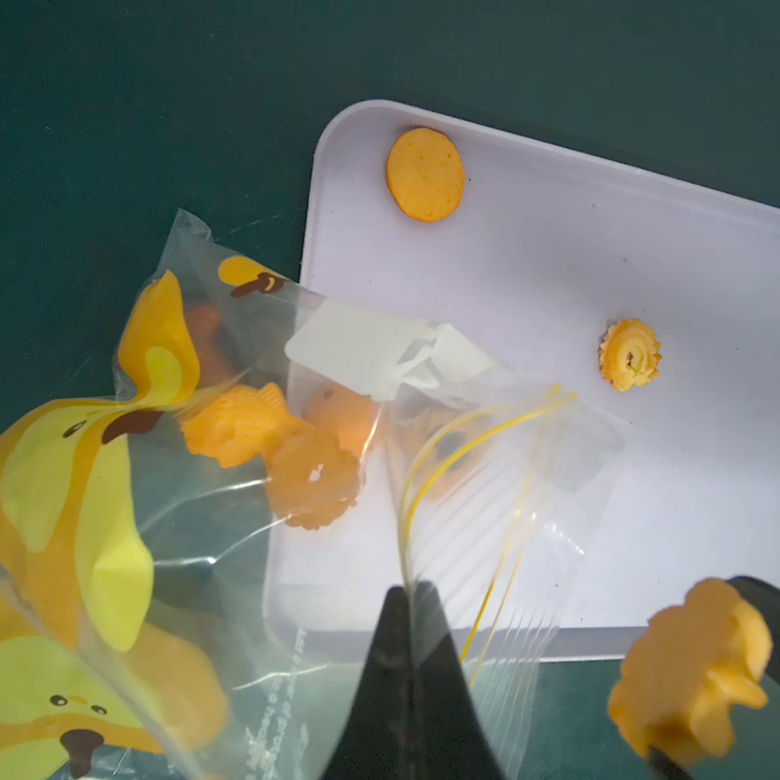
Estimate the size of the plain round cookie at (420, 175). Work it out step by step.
Actual size ≈ 4.0 cm
Opposite edges: (387, 183), (463, 166)
Size in the image = √((463 − 387)² + (183 − 166)²) = 78 px
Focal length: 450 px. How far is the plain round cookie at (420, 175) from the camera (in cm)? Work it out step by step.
Depth = focal length × actual size ÷ size in the image = 450 × 4.0 ÷ 78 = 23.1 cm
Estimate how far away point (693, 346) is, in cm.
28.3
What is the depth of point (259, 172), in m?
0.218
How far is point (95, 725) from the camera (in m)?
0.213
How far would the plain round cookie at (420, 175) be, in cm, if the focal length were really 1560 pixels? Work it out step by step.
Depth = focal length × actual size ÷ size in the image = 1560 × 4.0 ÷ 78 = 80.0 cm
